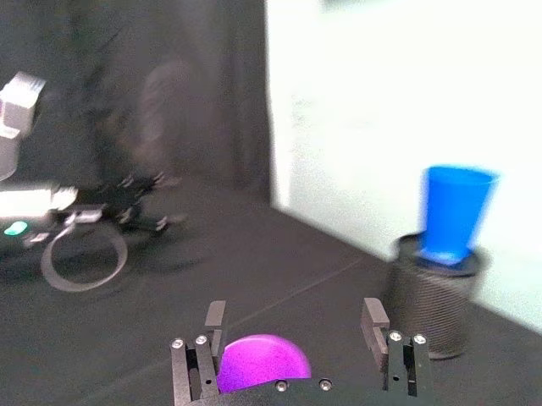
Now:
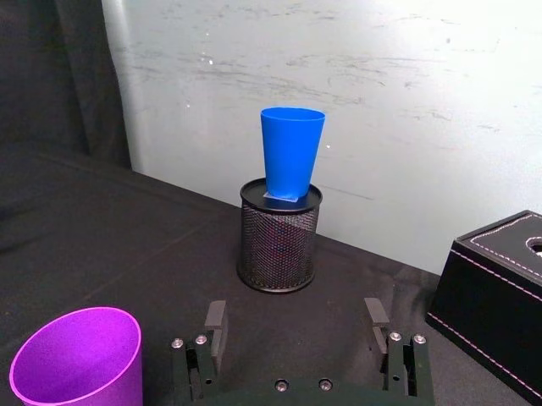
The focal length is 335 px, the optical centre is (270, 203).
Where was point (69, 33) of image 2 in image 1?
[241, 89]
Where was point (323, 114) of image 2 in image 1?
[490, 178]
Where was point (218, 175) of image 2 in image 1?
[355, 218]
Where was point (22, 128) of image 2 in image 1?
[197, 164]
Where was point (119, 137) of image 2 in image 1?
[268, 175]
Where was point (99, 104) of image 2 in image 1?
[255, 146]
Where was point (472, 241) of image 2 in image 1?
out of view
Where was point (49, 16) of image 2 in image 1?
[230, 77]
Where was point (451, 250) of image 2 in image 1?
out of view
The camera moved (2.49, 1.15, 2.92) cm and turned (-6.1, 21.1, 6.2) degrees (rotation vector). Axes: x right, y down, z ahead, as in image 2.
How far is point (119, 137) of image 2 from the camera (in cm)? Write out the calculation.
Same point in image 1: (268, 175)
Lens distortion: small
Without the rotation = (268, 175) rotated by (6.1, -21.1, -6.2) degrees = (132, 142)
Shift in x = 132 - 119 = 13 px
Pixels from centre = 132 - 270 = -138 px
Depth = (focal length * move right - pixels from centre * move ahead) / shift = (335 * 2.49 - (-138) * 2.92) / 13 = (834.15 - (-402.96)) / 13 = 1237.11 / 13 = 95.2 cm
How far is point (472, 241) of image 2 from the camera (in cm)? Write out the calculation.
Same point in image 1: out of view, so can't triangulate
Estimated depth ~ 27.8 cm
